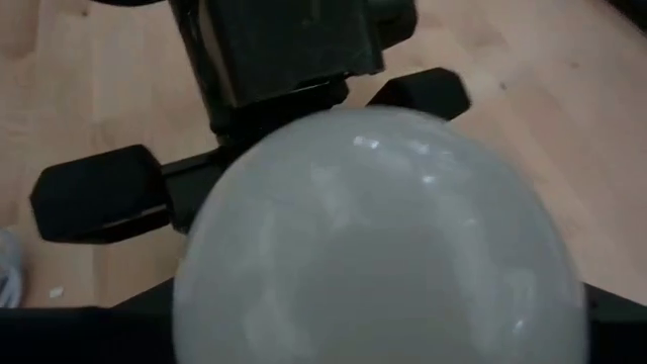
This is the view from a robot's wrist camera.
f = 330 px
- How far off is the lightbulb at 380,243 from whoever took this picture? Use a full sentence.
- As far as I can tell, the lightbulb at 380,243 is 5.4 centimeters from the camera.
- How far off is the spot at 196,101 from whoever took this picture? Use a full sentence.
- As far as I can tell, the spot at 196,101 is 24.9 centimeters from the camera.
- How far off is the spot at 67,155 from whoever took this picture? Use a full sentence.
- As far as I can tell, the spot at 67,155 is 22.4 centimeters from the camera.
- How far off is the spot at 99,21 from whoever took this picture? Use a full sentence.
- As far as I can tell, the spot at 99,21 is 29.0 centimeters from the camera.
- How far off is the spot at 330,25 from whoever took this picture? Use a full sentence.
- As far as I can tell, the spot at 330,25 is 9.0 centimeters from the camera.
